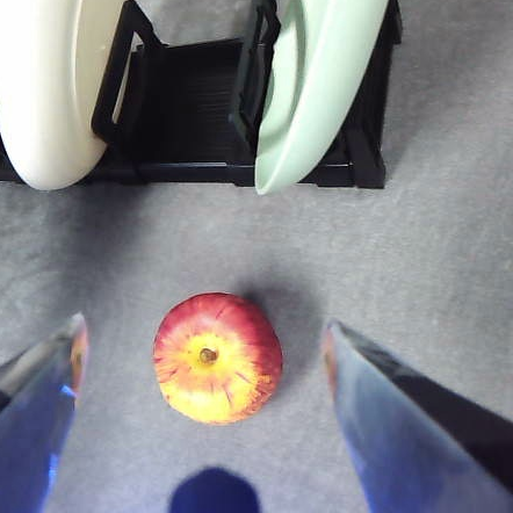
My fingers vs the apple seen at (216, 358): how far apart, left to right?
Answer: 0.6 centimeters to the right
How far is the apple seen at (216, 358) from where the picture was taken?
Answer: 27.5 centimeters
